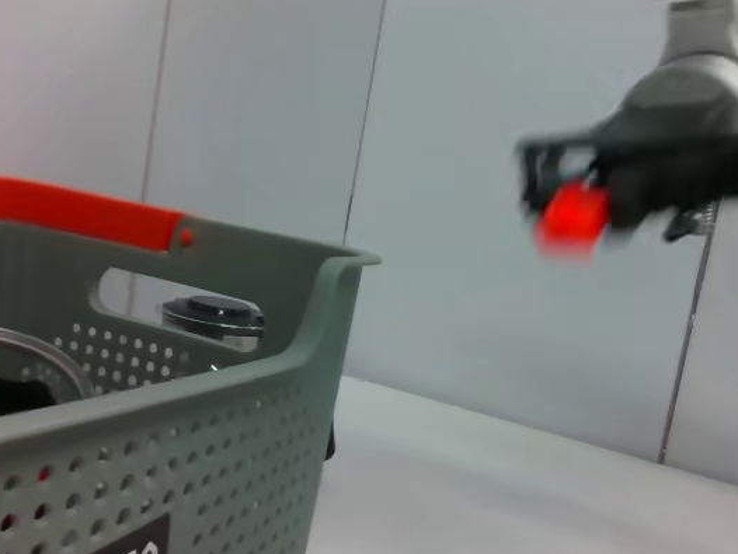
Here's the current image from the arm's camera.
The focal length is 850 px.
the surface at (x=62, y=260) distance to camera: 478 millimetres
range to the surface at (x=416, y=20): 982 millimetres
spatial distance the surface at (x=62, y=260) to the surface at (x=351, y=187): 560 millimetres
straight-line distance the surface at (x=87, y=48) to the surface at (x=264, y=13): 231 millimetres
nearer to lens (the surface at (x=240, y=262) / the surface at (x=87, y=48)): the surface at (x=240, y=262)
the surface at (x=459, y=544) ↔ the surface at (x=416, y=20) distance: 623 millimetres
the surface at (x=351, y=187) distance from lens: 1008 millimetres
